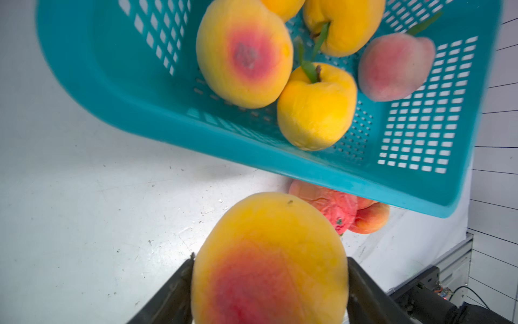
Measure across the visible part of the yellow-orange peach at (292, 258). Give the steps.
Real size ~ 6.4 cm
Edge pixels: (196, 258), (346, 258)
Size in the image = 346 - 196 = 150 px
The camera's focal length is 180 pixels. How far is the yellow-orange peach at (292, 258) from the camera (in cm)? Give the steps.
Depth = focal length * real size / size in the image = 180 * 6.4 / 150 = 7.7 cm
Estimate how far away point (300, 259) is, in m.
0.068
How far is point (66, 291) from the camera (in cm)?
15.0
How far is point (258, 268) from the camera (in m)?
0.066
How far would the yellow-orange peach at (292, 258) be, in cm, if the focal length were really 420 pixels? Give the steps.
Depth = focal length * real size / size in the image = 420 * 6.4 / 150 = 17.9 cm
